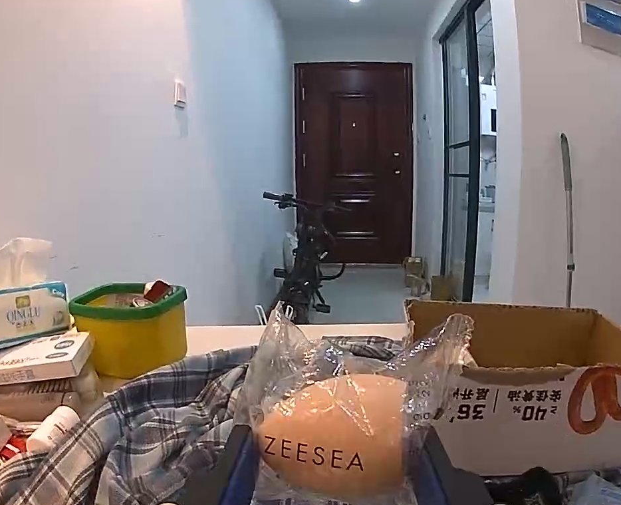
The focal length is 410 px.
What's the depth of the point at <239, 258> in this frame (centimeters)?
210.6 cm
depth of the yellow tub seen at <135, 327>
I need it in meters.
0.408 m
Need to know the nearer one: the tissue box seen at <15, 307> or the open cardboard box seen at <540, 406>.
The open cardboard box
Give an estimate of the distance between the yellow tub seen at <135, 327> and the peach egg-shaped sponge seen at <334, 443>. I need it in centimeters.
36.4 cm
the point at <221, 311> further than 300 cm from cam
No
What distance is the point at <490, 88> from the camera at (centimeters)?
219.3 cm
